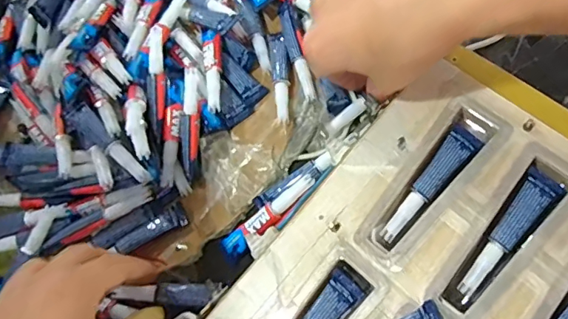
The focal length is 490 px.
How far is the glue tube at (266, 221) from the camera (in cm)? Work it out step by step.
Opposite edges: (224, 255), (314, 176)
Actual size ~ 7.8 cm
Size in the image = sqrt((314 - 224)**2 + (255 - 176)**2) = 120 px
Distance = focal length * actual size / size in the image = 490 * 7.8 / 120 = 31.9 cm
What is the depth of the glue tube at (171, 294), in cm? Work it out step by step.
Opposite edges: (109, 293), (217, 298)
Actual size ~ 7.0 cm
Size in the image = sqrt((217 - 109)**2 + (298 - 293)**2) = 108 px
Distance = focal length * actual size / size in the image = 490 * 7.0 / 108 = 31.8 cm
